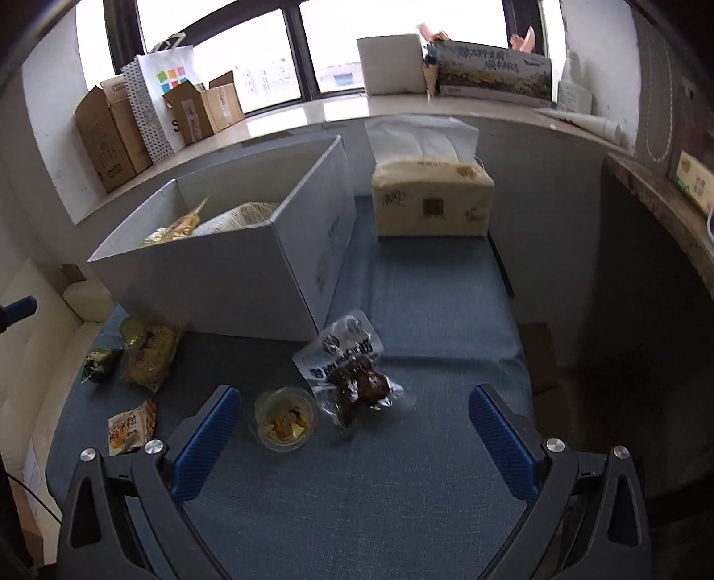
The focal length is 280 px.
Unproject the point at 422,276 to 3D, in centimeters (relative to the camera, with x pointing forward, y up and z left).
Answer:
(26.8, 3.2, -7.1)

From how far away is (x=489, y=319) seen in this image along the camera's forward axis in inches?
8.72

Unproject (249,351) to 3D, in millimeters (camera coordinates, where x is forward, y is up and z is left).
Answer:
(241, -40, 95)

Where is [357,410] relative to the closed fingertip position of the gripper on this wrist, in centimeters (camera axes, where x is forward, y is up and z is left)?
(5.9, -3.7, -0.3)

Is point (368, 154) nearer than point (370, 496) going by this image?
No

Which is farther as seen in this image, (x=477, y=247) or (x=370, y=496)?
(x=477, y=247)

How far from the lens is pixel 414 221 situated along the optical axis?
29.6 cm

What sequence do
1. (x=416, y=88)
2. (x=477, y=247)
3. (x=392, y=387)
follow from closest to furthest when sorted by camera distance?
1. (x=392, y=387)
2. (x=477, y=247)
3. (x=416, y=88)

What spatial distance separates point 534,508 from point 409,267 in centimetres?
25.7

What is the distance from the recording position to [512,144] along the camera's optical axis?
0.982ft

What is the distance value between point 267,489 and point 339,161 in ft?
1.031

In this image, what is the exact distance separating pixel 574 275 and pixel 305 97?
3.066 ft

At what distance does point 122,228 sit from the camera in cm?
26.2

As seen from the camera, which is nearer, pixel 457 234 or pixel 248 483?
pixel 248 483

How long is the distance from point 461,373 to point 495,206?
325 mm

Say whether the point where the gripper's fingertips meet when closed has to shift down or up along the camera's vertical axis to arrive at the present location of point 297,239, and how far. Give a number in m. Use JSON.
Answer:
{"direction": "up", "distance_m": 0.085}

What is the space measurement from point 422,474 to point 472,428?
4.7 centimetres

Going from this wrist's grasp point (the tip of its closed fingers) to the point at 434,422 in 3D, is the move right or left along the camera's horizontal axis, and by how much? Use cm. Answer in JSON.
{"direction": "right", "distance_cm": 5.6}

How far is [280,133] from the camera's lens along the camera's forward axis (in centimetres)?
35.1

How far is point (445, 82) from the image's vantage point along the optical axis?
44.5 centimetres

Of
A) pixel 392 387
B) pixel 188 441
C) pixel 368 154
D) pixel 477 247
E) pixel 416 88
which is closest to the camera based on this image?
pixel 188 441

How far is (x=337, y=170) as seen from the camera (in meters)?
0.264

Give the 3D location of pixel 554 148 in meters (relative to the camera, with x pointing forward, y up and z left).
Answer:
(0.280, 0.246, -0.310)

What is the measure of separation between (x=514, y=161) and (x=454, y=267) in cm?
23.4

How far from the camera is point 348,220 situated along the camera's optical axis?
1.053 ft

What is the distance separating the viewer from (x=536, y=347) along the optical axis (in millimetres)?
552

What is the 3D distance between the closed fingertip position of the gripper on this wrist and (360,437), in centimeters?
7.1
